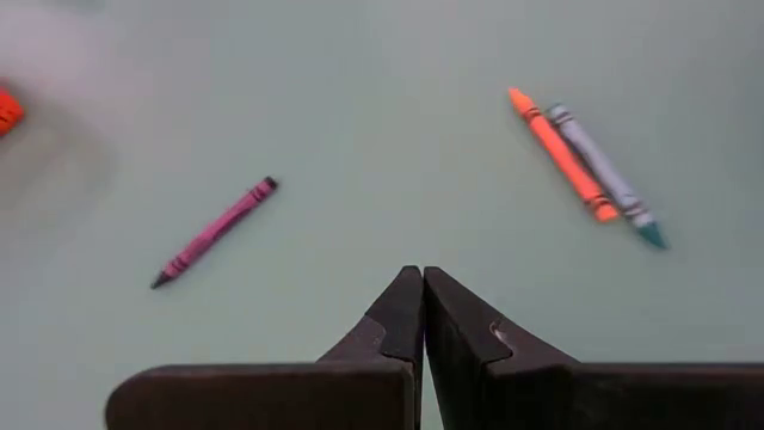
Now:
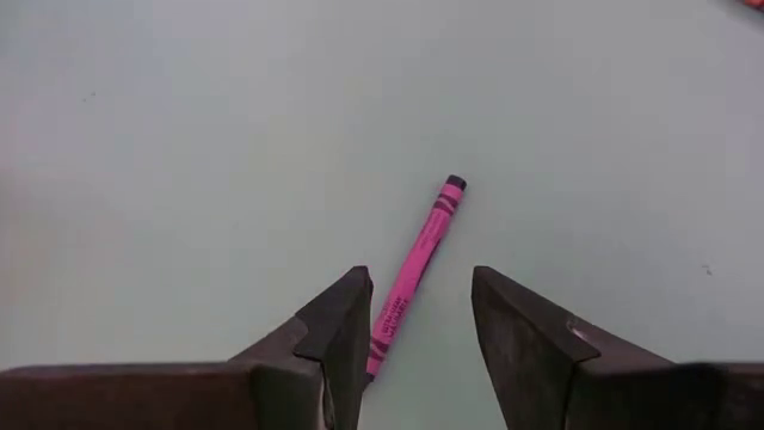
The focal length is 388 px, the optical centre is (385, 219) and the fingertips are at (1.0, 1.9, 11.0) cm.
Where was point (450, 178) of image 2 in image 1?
[266, 178]
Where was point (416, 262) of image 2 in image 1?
[223, 220]
